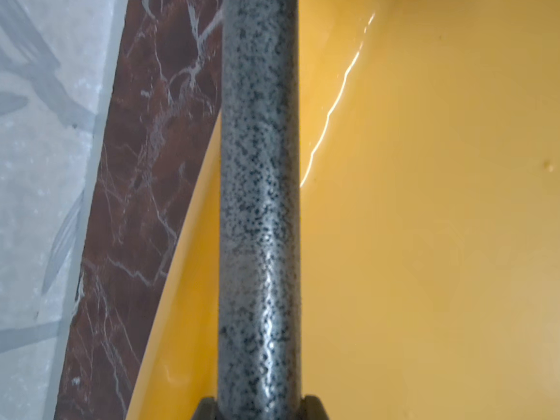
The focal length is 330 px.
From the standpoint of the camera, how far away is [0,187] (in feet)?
0.817

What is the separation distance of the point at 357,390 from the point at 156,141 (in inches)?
8.31

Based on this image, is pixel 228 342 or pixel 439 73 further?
pixel 439 73

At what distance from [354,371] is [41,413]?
14.29 inches

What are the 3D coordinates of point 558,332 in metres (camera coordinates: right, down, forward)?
(0.125, 0.052, 0.151)

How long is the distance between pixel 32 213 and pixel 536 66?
35.9 cm

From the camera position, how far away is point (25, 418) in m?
0.324

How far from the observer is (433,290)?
0.558ft

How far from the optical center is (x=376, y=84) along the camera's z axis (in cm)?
18.2

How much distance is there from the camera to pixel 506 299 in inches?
6.24

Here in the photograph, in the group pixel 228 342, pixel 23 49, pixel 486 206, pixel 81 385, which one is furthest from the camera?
pixel 81 385

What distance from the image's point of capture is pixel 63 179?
0.953 ft

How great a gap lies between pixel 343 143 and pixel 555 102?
0.303 feet

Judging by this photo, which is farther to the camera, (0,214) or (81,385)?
(81,385)

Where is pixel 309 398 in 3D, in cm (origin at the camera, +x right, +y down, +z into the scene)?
(0.6, 3.9, 7.1)

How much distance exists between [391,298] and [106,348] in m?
0.243

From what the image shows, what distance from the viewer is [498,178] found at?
160 millimetres

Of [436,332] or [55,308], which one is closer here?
[436,332]

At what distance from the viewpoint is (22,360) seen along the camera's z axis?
0.304 m

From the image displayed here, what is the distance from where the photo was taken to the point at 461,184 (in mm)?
166

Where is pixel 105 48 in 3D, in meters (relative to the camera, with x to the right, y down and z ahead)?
(-0.155, -0.134, 0.289)

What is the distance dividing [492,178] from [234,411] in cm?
15.6

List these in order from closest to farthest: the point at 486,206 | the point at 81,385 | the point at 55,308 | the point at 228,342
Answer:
the point at 228,342, the point at 486,206, the point at 81,385, the point at 55,308
